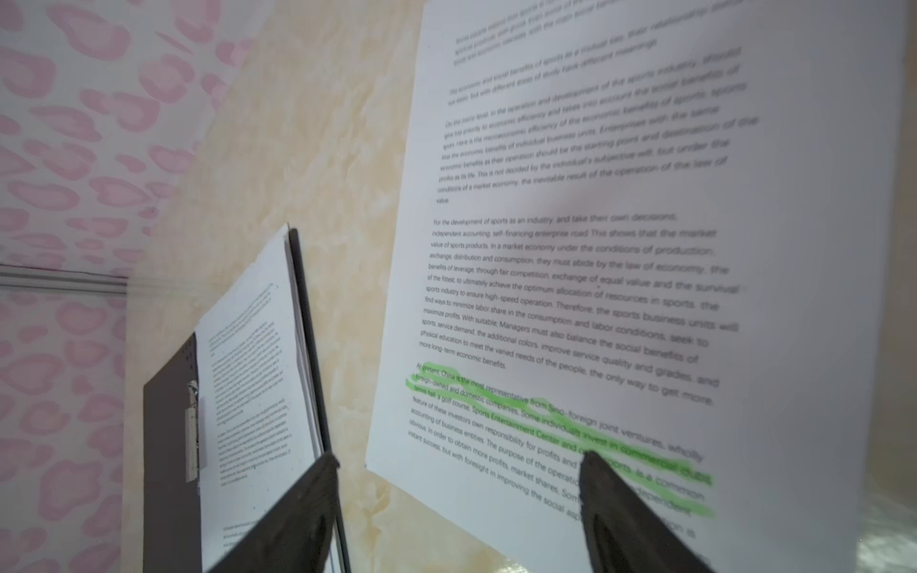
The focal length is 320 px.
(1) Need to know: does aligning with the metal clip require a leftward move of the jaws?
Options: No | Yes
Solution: Yes
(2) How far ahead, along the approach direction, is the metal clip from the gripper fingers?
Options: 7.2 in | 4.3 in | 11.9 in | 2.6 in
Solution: 7.2 in
